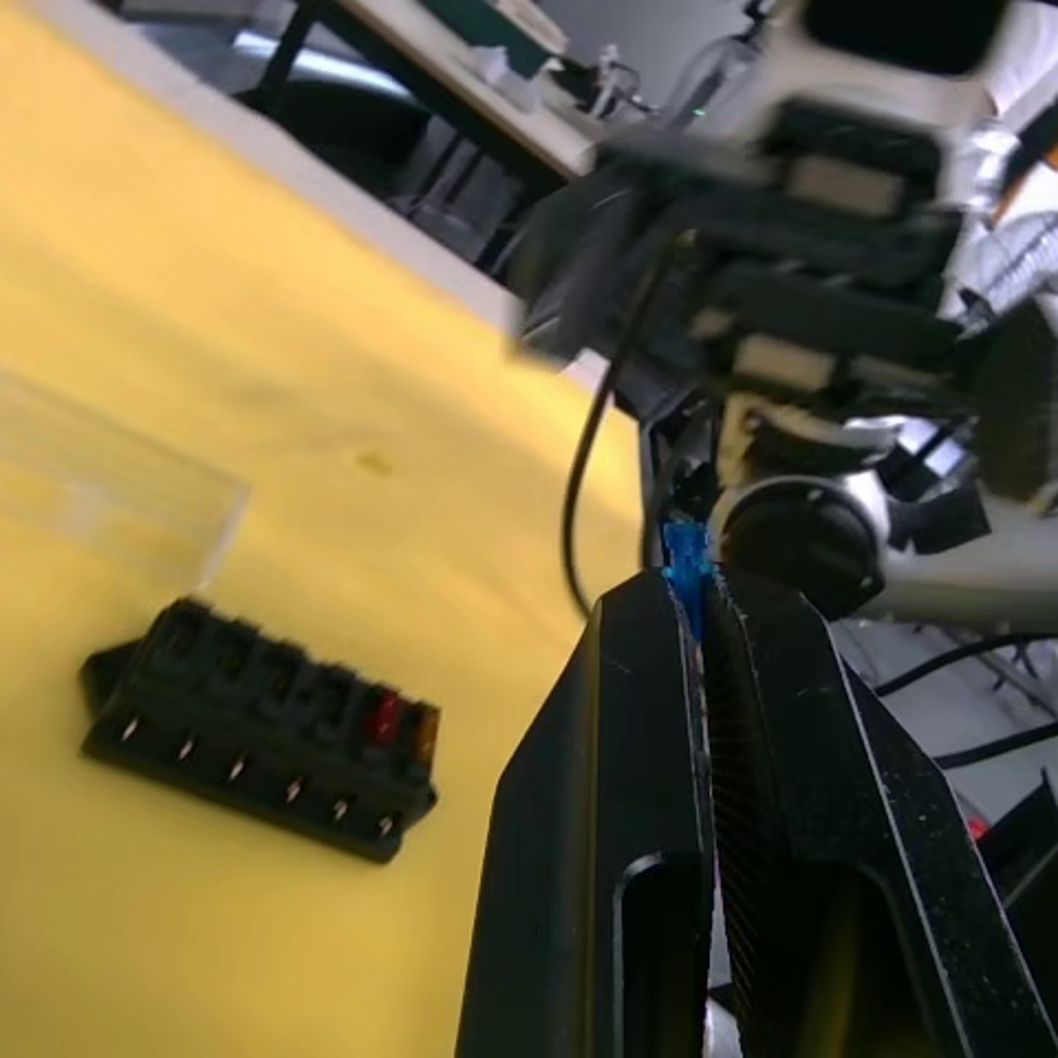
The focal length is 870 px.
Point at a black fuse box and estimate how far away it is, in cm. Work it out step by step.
Position in the image: (210, 706)
Endpoints: (90, 659), (431, 784)
Size in the image = √((431 - 90)² + (784 - 659)²) = 363 px
True size ≈ 10.0 cm
Depth = focal length · true size / size in the image = 870 · 10.0 / 363 = 24.0 cm
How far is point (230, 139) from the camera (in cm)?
61.1
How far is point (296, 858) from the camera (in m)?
0.242
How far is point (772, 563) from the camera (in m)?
0.319
